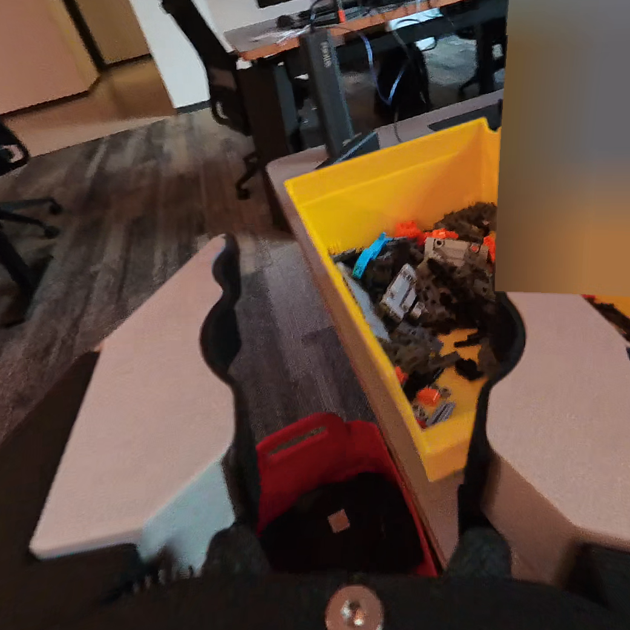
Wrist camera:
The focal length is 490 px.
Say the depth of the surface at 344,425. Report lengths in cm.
92.2

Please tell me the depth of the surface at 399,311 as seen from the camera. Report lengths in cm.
38.8

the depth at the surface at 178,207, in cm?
274.0

